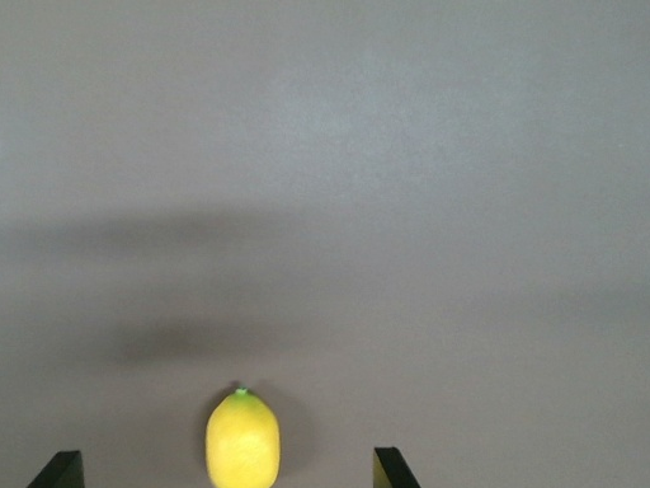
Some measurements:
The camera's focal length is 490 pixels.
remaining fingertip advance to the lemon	20.6cm
